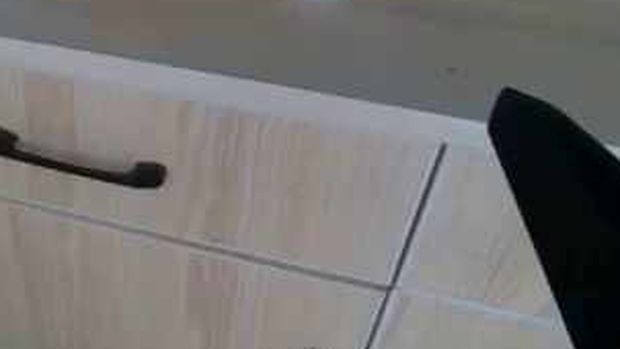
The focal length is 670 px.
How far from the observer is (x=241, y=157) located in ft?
1.420

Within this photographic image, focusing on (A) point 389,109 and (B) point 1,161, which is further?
(B) point 1,161

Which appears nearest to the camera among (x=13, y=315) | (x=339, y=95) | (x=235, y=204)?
(x=339, y=95)

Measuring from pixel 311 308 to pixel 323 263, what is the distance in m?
0.057

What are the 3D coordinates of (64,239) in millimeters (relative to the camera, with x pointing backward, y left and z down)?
(-521, 197, 53)

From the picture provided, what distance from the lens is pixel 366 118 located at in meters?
0.396

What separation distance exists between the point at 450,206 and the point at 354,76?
10.6cm

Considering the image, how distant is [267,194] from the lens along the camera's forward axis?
454 millimetres

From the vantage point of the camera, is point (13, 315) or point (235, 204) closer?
point (235, 204)

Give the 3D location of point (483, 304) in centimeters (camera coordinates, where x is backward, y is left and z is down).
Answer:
(-51.8, -12.0, 9.3)

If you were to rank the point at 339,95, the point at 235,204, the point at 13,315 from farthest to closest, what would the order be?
the point at 13,315
the point at 235,204
the point at 339,95

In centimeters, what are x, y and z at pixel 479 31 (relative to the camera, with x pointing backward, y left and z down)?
(-46.7, -10.8, -9.4)

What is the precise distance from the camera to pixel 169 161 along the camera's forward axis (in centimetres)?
44.1

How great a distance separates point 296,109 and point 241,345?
0.906 ft

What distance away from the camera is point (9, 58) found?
395 mm

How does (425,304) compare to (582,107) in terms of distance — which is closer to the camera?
(582,107)

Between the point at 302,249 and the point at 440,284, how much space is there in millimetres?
100

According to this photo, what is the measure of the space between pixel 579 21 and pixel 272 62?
22.7 centimetres

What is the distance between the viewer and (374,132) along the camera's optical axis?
15.88 inches

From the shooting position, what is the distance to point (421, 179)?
432mm

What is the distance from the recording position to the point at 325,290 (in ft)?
1.717

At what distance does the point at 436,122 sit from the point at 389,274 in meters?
0.148

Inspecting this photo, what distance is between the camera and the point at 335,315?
0.543 metres
